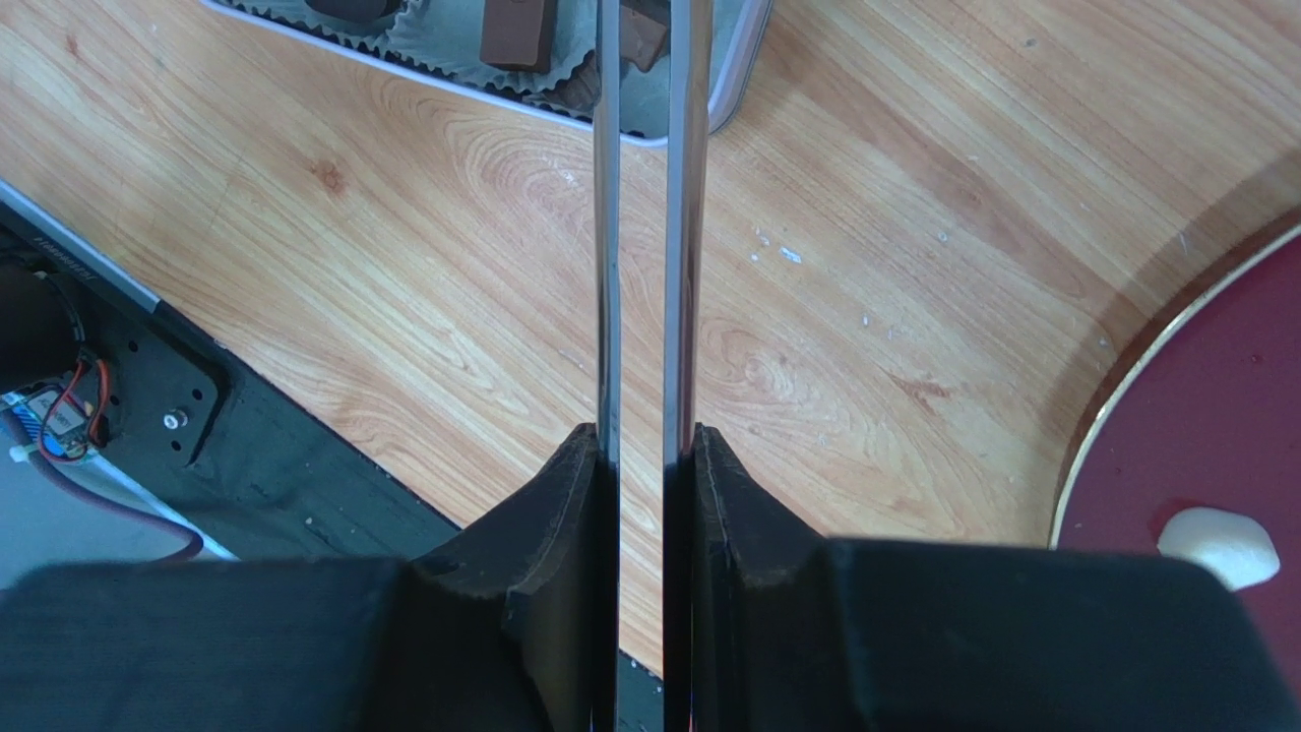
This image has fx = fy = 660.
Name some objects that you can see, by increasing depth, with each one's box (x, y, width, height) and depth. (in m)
white oval object: [1158, 507, 123, 85]; 0.232 m
dark red plate: [1052, 227, 249, 468]; 0.232 m

